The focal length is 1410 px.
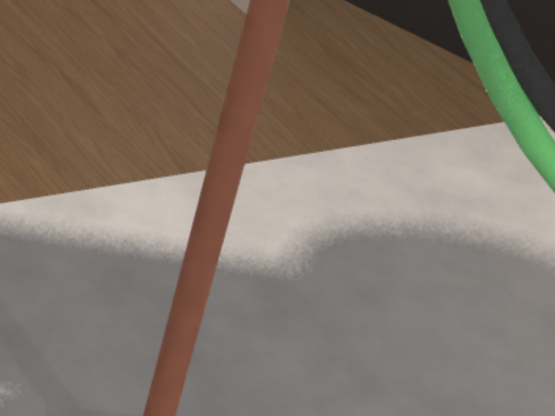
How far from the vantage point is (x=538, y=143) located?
22.28 inches

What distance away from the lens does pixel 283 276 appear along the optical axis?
850mm

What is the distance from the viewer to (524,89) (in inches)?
21.84

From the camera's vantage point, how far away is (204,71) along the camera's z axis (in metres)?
2.905

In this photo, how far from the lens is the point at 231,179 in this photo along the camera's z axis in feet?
1.836

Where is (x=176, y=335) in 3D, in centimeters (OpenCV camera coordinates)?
(-4.3, 5.5, 60.2)

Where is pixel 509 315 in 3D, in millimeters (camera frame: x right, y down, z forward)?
(143, 67, 875)

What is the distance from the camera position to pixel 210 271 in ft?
1.919

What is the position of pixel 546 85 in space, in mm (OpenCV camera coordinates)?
(104, -47, 553)

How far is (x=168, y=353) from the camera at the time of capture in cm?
60.8

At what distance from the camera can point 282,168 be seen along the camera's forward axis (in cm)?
95.6

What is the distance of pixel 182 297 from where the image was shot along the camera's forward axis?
0.592 meters
